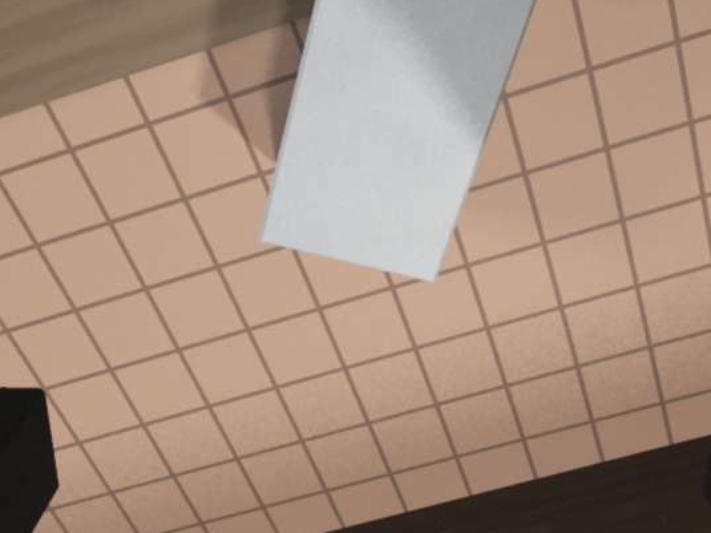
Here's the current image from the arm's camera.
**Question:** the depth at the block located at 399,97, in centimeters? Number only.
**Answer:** 16.0

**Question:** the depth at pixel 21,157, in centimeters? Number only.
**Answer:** 21.0

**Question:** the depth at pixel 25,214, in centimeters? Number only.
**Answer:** 21.7

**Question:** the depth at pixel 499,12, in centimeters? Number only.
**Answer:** 15.2

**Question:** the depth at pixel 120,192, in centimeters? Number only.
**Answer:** 21.4

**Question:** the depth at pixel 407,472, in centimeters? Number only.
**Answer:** 25.7

